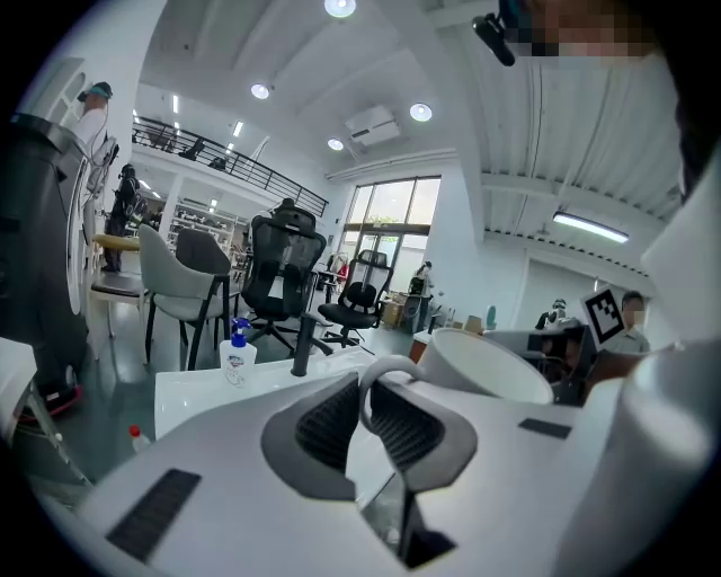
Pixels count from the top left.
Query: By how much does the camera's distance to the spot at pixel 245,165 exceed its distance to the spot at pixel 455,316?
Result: 0.65 m
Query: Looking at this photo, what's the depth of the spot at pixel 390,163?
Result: 4.82 m
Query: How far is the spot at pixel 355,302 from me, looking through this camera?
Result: 1.91 m
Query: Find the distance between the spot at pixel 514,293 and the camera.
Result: 2.88 m
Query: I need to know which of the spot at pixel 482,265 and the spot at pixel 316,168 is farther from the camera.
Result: The spot at pixel 316,168
